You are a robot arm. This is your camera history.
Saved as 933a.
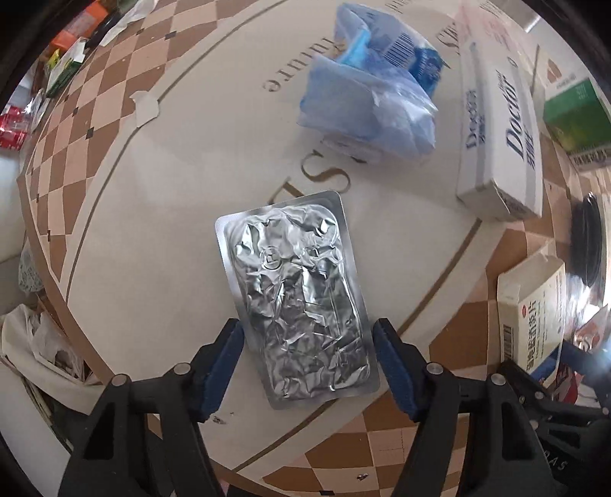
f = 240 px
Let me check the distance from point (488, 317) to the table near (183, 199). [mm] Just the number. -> 200
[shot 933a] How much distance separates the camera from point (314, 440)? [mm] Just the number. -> 127
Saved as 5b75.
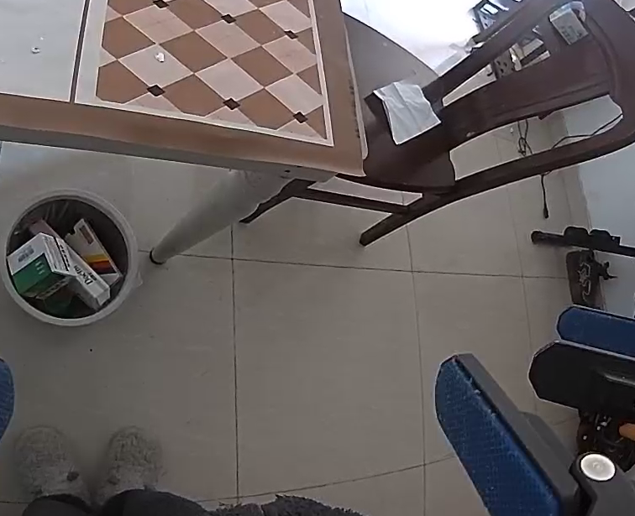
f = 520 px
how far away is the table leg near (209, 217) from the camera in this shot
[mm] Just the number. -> 874
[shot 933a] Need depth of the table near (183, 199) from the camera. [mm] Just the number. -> 117
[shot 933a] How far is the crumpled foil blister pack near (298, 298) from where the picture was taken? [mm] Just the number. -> 114
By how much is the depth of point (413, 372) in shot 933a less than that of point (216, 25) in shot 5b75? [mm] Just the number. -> 471
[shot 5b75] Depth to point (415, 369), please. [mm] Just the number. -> 1493
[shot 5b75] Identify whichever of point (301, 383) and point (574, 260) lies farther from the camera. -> point (574, 260)
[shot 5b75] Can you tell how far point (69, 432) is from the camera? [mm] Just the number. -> 968
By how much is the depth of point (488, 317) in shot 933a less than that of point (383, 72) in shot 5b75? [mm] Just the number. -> 1027
